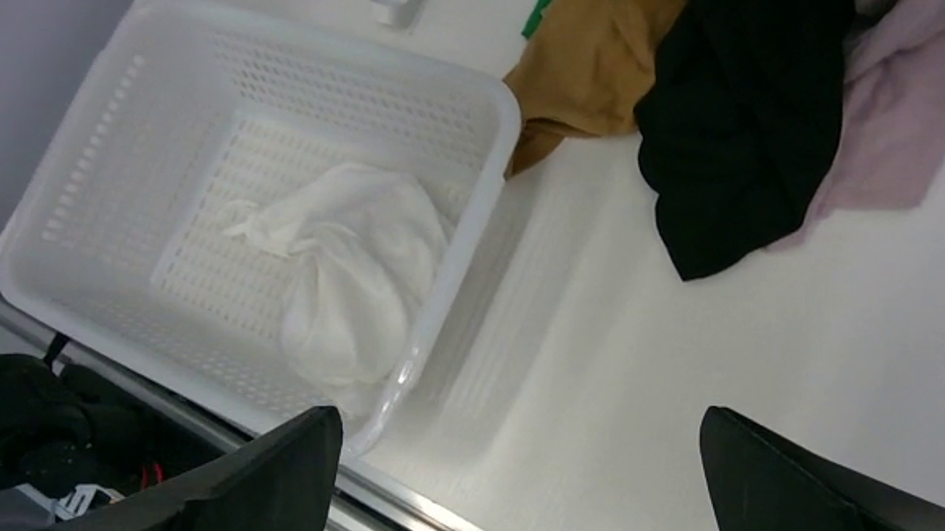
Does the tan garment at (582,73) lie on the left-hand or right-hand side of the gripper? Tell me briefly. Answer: right
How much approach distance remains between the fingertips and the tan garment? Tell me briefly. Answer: Roughly 37.7 centimetres.
